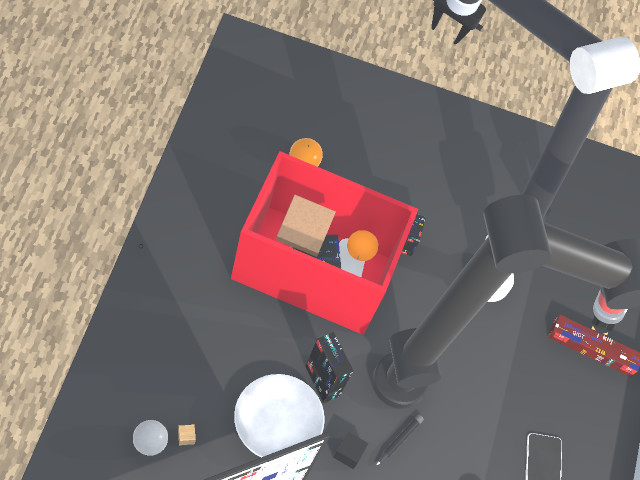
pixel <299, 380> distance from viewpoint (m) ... 2.28
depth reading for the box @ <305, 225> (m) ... 2.29
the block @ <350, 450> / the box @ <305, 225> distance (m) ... 0.45
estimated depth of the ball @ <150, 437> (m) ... 2.15
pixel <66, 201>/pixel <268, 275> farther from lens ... pixel <66, 201>
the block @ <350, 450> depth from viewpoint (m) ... 2.23
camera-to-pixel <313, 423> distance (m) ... 2.27
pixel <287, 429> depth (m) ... 2.27
